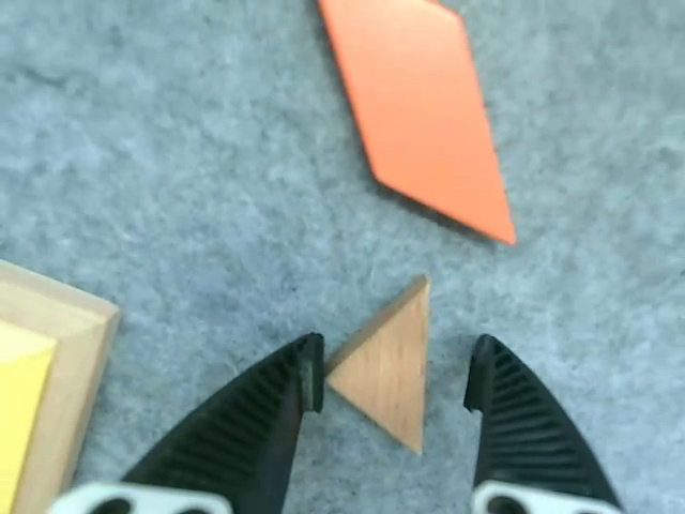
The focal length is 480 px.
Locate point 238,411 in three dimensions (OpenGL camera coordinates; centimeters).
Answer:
(-2.3, -3.0, -9.4)

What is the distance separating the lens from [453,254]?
0.384ft

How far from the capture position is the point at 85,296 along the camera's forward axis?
0.383 feet

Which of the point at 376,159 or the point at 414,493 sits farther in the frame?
the point at 414,493

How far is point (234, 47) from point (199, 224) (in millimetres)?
40

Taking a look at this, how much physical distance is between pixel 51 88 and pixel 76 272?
42 mm

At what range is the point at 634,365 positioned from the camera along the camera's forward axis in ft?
0.415

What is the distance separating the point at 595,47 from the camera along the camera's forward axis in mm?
104

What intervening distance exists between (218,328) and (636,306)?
105mm

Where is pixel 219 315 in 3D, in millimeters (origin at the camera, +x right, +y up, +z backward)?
(-34, -15, -121)

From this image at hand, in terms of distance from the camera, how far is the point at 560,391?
128 mm

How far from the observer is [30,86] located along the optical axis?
0.344 ft

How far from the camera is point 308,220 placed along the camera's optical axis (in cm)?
11.4

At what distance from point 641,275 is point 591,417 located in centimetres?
4.1

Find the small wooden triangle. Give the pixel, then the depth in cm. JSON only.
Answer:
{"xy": [395, 379], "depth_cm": 11.7}

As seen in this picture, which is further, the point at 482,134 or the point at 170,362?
the point at 170,362

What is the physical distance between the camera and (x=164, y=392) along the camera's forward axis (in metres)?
0.127
